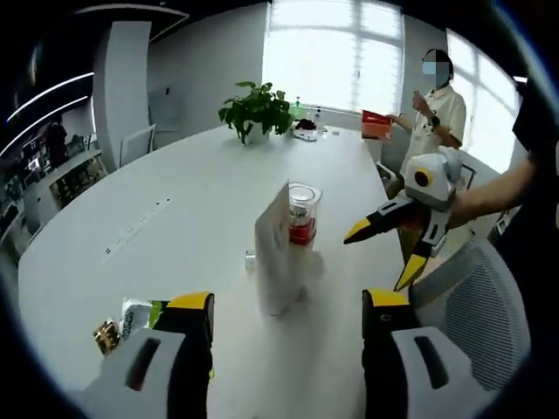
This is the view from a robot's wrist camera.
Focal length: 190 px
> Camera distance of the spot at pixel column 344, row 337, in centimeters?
Approx. 20.0 cm.
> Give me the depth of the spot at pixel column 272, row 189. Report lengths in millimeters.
Approx. 520 mm.
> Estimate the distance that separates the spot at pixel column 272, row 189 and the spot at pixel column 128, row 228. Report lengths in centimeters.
Approx. 41.1 cm.
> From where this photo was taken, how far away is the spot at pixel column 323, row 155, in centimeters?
Approx. 81.8 cm.
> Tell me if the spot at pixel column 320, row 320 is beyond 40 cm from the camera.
No.
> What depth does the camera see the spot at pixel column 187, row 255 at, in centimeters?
Approx. 30.3 cm.
